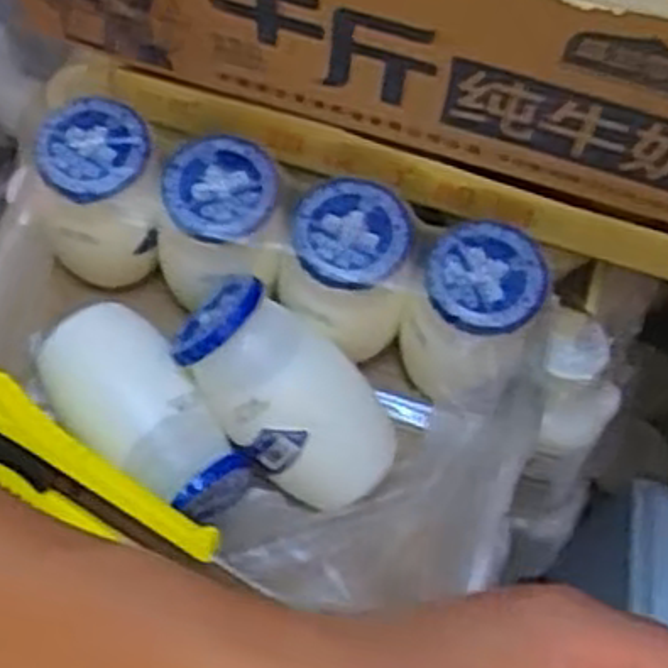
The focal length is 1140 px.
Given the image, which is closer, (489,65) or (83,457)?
(489,65)

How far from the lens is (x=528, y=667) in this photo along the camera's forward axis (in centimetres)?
31.4

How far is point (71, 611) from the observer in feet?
1.04

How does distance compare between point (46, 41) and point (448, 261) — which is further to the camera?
point (46, 41)

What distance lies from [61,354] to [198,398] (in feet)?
0.20

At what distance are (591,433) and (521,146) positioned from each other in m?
0.22

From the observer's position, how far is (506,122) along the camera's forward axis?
16.06 inches

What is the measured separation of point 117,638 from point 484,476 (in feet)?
0.72

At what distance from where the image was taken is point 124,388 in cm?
47.4

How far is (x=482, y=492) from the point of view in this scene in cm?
49.6

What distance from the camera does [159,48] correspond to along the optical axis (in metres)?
0.43

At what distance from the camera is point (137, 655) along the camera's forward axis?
1.038 feet

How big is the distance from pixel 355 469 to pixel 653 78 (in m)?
0.20

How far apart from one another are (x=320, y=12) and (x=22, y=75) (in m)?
0.37

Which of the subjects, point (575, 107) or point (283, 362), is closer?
point (575, 107)

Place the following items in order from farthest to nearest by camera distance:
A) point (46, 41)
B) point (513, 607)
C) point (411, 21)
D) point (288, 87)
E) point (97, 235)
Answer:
point (46, 41), point (97, 235), point (288, 87), point (411, 21), point (513, 607)

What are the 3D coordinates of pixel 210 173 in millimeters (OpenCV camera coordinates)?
(-51, -66, 467)

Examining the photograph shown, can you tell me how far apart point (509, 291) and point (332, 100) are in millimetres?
103

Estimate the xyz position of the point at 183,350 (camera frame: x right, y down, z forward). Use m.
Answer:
(-0.061, 0.007, 0.463)

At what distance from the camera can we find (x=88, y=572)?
1.066ft

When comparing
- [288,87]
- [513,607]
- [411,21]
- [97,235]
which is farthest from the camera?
[97,235]

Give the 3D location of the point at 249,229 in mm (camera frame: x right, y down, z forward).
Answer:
(-34, -43, 460)

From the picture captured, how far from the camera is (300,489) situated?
0.48 m
